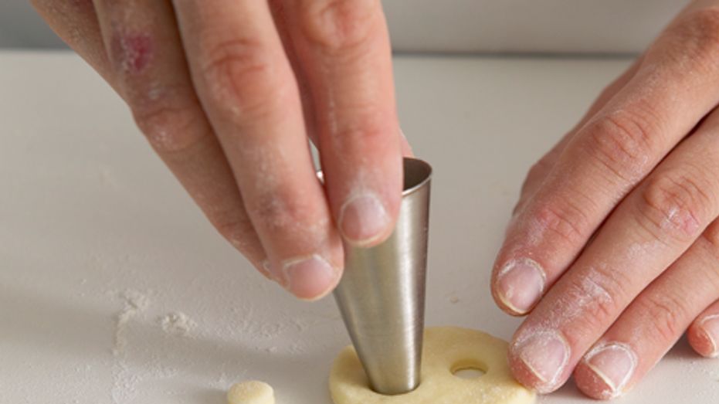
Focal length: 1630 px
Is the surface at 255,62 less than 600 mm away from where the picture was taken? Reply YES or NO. YES.
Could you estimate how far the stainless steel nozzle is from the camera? Approximately 364 mm.
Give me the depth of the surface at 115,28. Approximately 324 mm.
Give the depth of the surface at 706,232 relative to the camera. Approximately 405 mm.
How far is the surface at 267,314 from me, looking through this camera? Approximately 416 mm.
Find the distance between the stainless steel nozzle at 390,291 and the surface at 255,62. Approximately 71 mm.
